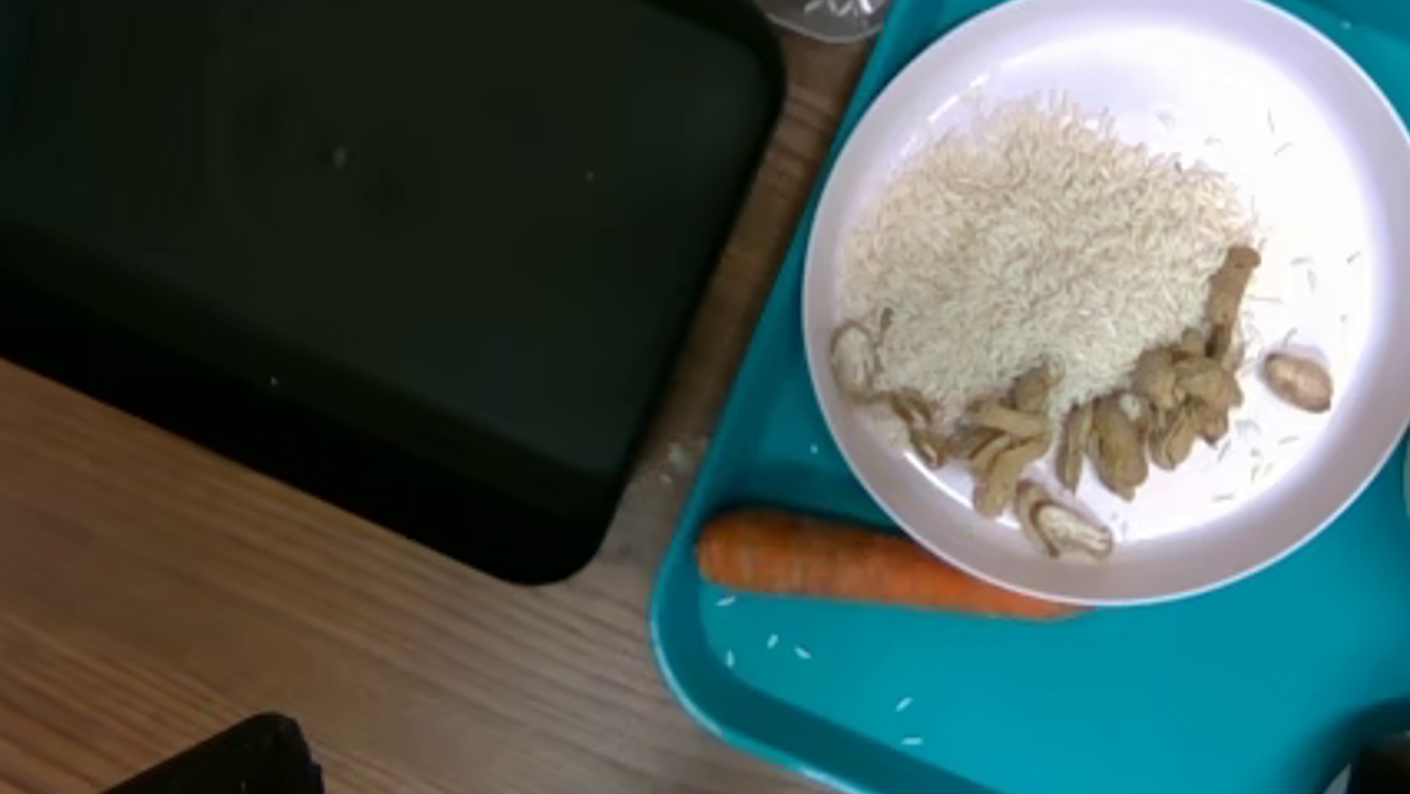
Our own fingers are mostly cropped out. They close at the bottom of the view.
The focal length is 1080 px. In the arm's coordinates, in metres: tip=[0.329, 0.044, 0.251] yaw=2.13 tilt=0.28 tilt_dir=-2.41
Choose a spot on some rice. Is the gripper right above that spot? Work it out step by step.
Rice: pixel (1047, 233)
Spot straight below the gripper: (872, 369)
Offset right in the image ≈ 0.052 m
Offset up in the image ≈ 0.042 m
Image right, in the arm's axes = (cos(yaw), sin(yaw)) = (cos(2.13), sin(2.13)) = (-0.531, 0.848)
Image up, in the arm's axes = (-sin(yaw), cos(yaw)) = (-0.848, -0.531)
Move = offset right × image right + offset up × image up = 0.052 × (-0.531, 0.848) + 0.042 × (-0.848, -0.531) = (-0.063, 0.022) m
Target = tip + move = (0.329, 0.044) + (-0.063, 0.022) = (0.266, 0.066) m
Length of the move = √((-0.063)² + 0.022²) = 0.067 m
Lined up (within 0.02 m)? 0.067 ≥ 0.02, so no
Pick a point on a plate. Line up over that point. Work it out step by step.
Plate: pixel (1209, 74)
Spot straight below the gripper: (872, 369)
Offset right in the image ≈ 0.097 m
Offset up in the image ≈ 0.089 m
Image right, in the arm's axes = (cos(yaw), sin(yaw)) = (cos(2.13), sin(2.13)) = (-0.531, 0.848)
Image up, in the arm's axes = (-sin(yaw), cos(yaw)) = (-0.848, -0.531)
Move = offset right × image right + offset up × image up = 0.097 × (-0.531, 0.848) + 0.089 × (-0.848, -0.531) = (-0.127, 0.035) m
Target = tip + move = (0.329, 0.044) + (-0.127, 0.035) = (0.202, 0.079) m
Length of the move = √((-0.127)² + 0.035²) = 0.132 m
Lined up before moving (within 0.02 m)? 0.132 ≥ 0.02, so no
